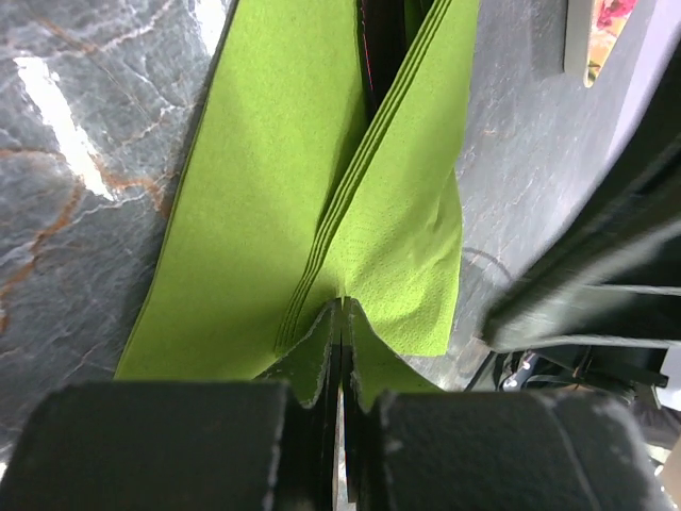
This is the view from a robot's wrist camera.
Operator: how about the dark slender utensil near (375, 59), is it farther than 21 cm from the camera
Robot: No.
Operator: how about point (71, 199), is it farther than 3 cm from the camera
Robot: Yes.
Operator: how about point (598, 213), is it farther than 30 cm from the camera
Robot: No.
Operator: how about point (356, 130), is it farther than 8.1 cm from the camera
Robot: Yes.
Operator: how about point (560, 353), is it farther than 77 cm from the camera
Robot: No.
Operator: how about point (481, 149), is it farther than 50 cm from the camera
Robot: No.
